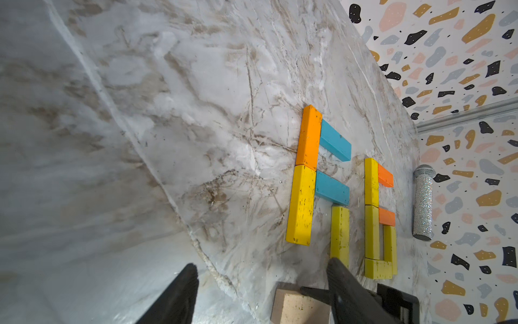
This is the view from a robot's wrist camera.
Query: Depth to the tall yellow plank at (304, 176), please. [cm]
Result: 23.2cm.
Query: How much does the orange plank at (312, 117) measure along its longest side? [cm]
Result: 8.6cm.
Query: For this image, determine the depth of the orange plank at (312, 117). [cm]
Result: 25.8cm.
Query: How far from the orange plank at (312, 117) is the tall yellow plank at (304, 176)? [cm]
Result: 8.3cm.
